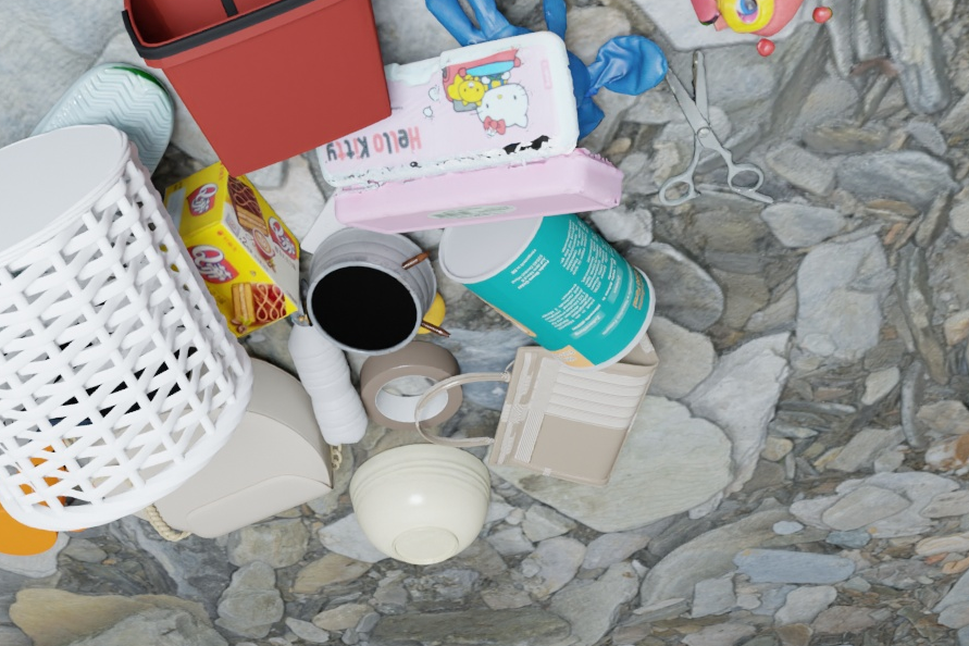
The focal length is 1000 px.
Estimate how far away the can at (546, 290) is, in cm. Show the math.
Edge pixels: (446, 228), (621, 360)
True span ≈ 17.1 cm
Apparent span = √((621 - 446)² + (360 - 228)²) = 219 px
Distance from the camera = focal length × true span / apparent span = 1000 × 17.1 / 219 = 78.1 cm
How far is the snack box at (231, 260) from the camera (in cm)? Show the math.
Edge pixels: (204, 168), (281, 319)
True span ≈ 12.9 cm
Apparent span = √((281 - 204)² + (319 - 168)²) = 169 px
Distance from the camera = focal length × true span / apparent span = 1000 × 12.9 / 169 = 76.3 cm
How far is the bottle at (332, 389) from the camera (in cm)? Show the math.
Edge pixels: (302, 317), (351, 443)
True span ≈ 12.0 cm
Apparent span = √((351 - 302)² + (443 - 317)²) = 135 px
Distance from the camera = focal length × true span / apparent span = 1000 × 12.0 / 135 = 88.9 cm
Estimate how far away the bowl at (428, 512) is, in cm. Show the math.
Edge pixels: (349, 495), (491, 495)
True span ≈ 14.6 cm
Apparent span = 491 - 349 = 142 px
Distance from the camera = focal length × true span / apparent span = 1000 × 14.6 / 142 = 102.8 cm
